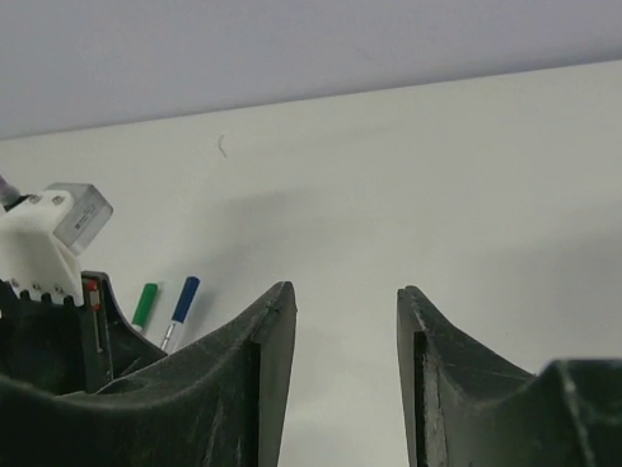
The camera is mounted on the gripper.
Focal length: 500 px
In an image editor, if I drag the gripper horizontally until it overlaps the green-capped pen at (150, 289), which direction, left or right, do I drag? left
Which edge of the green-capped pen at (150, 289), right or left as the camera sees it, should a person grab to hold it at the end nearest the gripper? right
